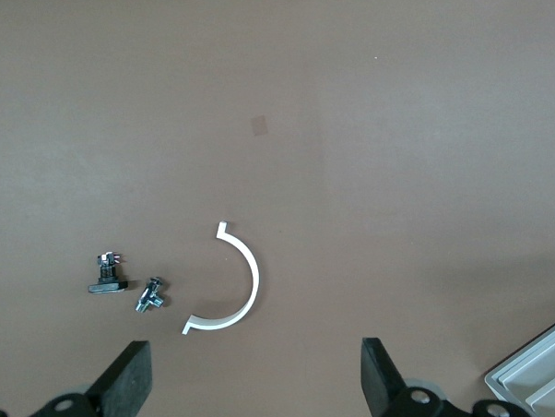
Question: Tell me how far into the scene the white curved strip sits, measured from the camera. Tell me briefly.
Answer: About 57.8 cm from the camera.

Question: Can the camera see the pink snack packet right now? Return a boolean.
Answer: False

